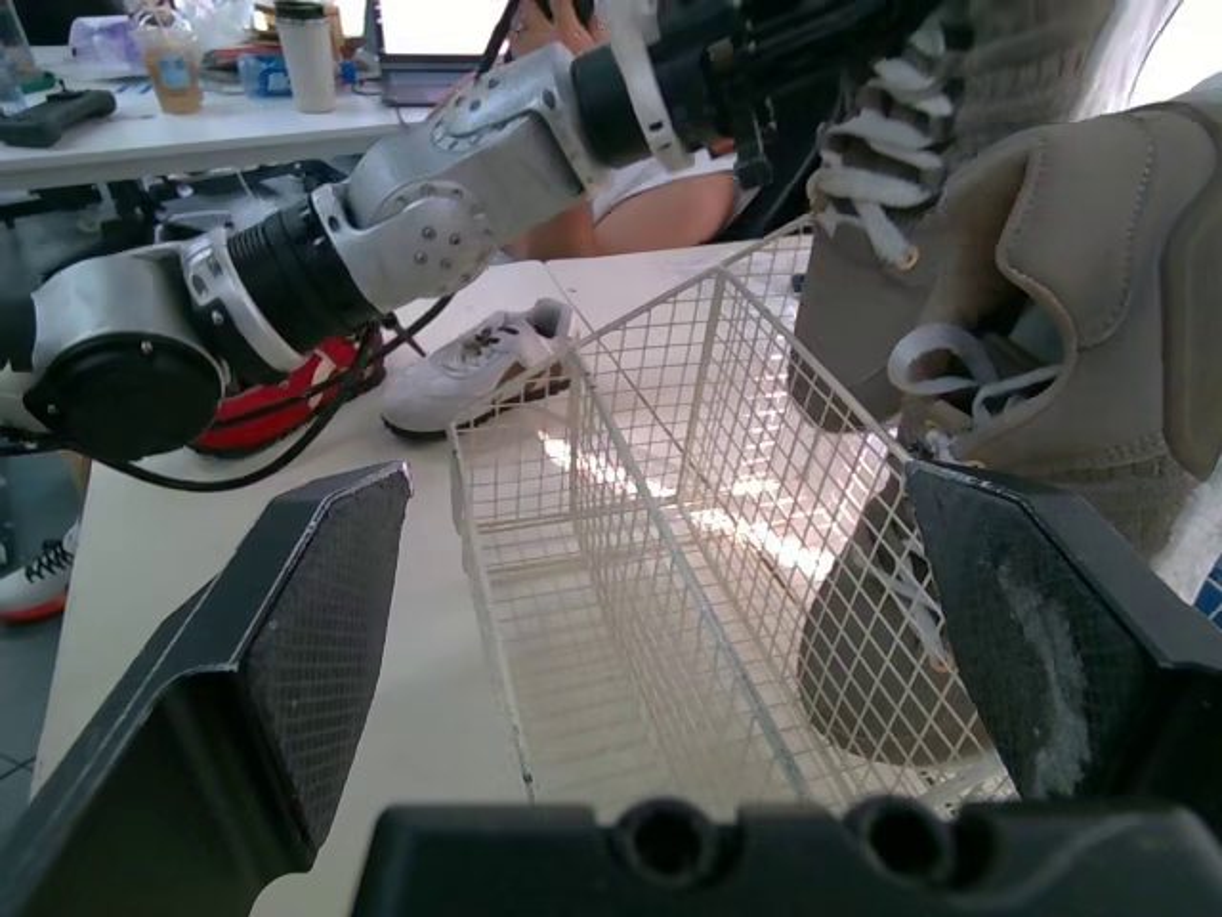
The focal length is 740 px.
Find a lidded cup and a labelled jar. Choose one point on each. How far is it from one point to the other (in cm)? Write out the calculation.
Lidded cup: at (308, 50), depth ≈ 110.7 cm
Labelled jar: at (168, 63), depth ≈ 107.8 cm
Difference in the image plane ≈ 19.7 cm
Depth difference = 110.7 - 107.8 = 2.9 cm
Straight-line distance = √(difference in the image plane² + depth difference²) = √(19.7² + 2.9²) = 19.9 cm
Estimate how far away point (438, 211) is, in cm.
27.9
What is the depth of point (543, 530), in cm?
46.2
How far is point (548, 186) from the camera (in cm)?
28.7
